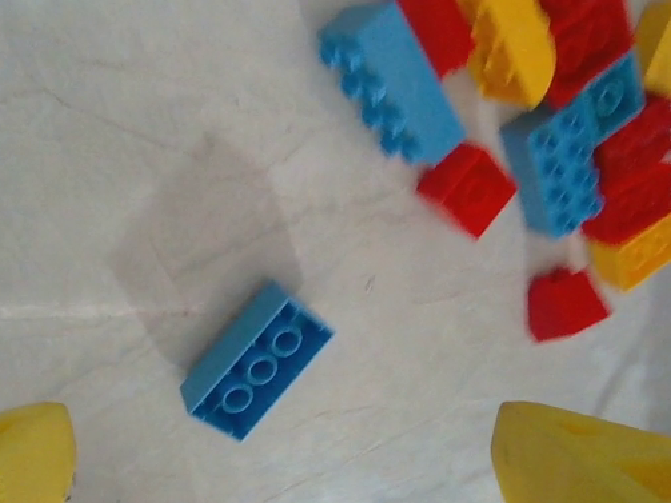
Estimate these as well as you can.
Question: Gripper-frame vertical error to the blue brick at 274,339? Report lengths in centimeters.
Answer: down 6.3

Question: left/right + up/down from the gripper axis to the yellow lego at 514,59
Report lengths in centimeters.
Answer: right 9.3; up 4.3

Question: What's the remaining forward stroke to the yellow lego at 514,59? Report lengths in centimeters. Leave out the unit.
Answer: 14.7

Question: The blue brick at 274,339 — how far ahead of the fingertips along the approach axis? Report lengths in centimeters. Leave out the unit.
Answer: 10.8

